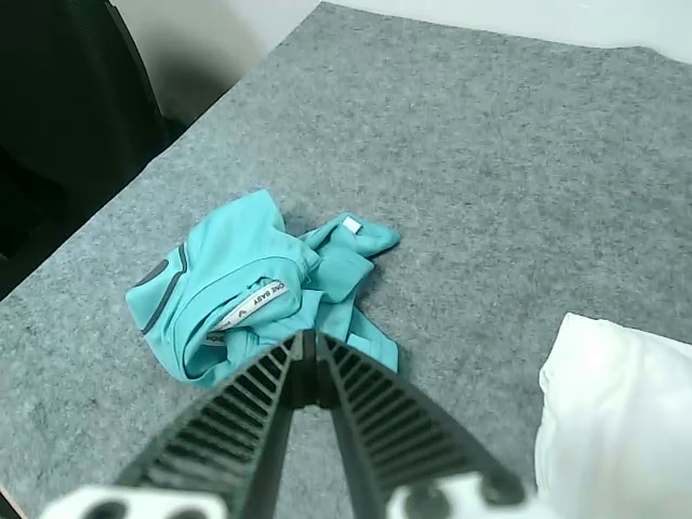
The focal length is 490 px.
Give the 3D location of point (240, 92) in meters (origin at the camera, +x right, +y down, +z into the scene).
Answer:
(-0.114, -0.187, 0.542)

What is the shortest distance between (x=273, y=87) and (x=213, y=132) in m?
0.085

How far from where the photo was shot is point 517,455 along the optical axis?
28.2cm

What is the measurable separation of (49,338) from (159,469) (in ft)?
1.234

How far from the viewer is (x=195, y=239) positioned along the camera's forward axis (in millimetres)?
373

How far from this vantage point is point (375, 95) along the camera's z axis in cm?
49.4

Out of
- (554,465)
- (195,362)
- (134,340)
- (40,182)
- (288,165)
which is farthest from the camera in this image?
(40,182)

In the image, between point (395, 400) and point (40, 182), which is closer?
point (395, 400)

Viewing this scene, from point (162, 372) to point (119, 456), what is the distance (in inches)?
2.39

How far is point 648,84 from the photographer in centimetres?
43.0

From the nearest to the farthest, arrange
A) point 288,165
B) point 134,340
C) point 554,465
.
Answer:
point 554,465, point 134,340, point 288,165

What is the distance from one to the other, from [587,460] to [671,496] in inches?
1.66

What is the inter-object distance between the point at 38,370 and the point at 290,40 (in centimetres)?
43.8

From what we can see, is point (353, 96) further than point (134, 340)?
Yes

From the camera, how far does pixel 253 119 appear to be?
510 millimetres

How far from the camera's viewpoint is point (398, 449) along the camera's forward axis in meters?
0.087

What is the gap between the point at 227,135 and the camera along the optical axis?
50.3 cm

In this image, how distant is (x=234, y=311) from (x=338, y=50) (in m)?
0.365

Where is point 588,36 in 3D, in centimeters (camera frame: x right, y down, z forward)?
(23.5, -21.6, 47.0)

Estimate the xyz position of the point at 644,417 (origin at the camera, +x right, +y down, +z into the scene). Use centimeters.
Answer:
(16.4, 8.6, 26.7)

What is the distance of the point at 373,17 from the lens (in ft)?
1.885

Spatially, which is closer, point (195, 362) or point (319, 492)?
point (319, 492)

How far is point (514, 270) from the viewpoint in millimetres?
351
